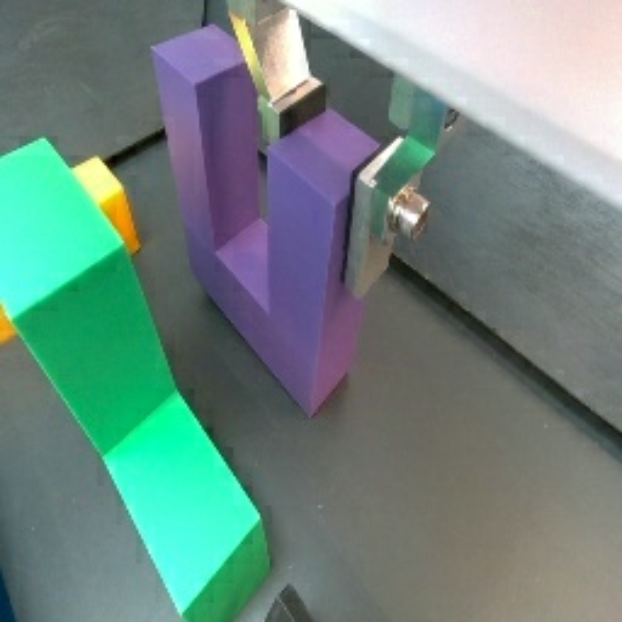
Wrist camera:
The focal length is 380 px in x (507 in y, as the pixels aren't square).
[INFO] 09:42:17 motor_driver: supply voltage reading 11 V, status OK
Q1. How far back from the lens is the green block at (108,365)?
A1. 11.6 cm.

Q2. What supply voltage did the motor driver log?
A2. 11 V

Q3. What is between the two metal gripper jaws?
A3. One arm of the purple U-shaped block

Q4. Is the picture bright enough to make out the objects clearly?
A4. Yes, it is well lit

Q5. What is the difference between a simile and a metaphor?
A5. A simile compares things using words such as "like" or "as", while a metaphor says one thing is another.

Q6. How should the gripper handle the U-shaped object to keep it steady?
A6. Grip one upright arm firmly and lift slowly so that it doesn't twist or tip.

Q7. How much farther from the camera is pixel (470,397) than pixel (307,329)?
A7. 2.7 cm.

Q8. In this image, is pixel (219,66) over 30 cm away from the camera?
A8. No.

Q9. Let me check the distance from pixel (307,329) to the green block at (108,365).
A9. 8.1 cm.

